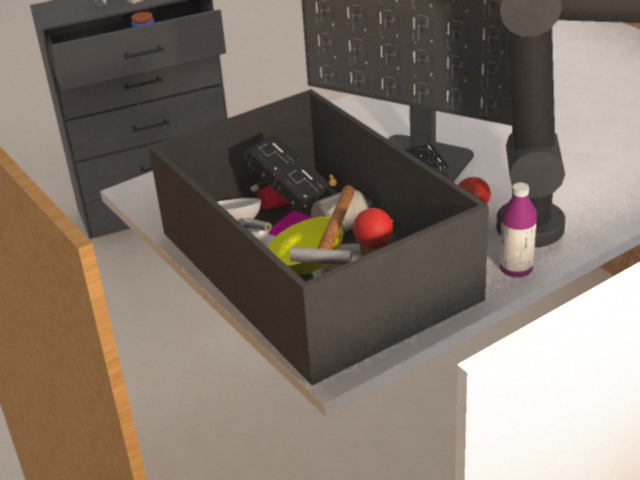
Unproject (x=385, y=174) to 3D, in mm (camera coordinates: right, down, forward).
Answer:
(135, -135, 2138)

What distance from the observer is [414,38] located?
2270 mm

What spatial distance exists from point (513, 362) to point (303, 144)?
107.3 cm

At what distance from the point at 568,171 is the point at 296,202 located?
2.176 feet

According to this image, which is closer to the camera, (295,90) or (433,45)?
(433,45)

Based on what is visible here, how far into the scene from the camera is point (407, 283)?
1859mm

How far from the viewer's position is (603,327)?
4.897ft

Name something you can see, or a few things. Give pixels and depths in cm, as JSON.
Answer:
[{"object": "bottle", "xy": [518, 233], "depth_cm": 200.1}, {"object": "monitor", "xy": [414, 61], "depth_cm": 230.2}]

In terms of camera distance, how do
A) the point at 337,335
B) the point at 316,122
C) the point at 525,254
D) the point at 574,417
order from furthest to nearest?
the point at 316,122 > the point at 525,254 > the point at 337,335 > the point at 574,417

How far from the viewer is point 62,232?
138.0 centimetres

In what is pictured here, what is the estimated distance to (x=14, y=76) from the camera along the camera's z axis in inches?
197.29

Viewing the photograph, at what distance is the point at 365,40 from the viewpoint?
233.6cm

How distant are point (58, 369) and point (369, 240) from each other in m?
0.60

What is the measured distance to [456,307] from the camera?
6.465 ft

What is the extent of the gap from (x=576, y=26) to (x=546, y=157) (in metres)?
1.13

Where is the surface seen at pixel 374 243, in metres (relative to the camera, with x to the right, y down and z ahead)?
(0.101, 0.006, 1.923)

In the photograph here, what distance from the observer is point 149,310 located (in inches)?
136.19

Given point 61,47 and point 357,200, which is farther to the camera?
point 61,47
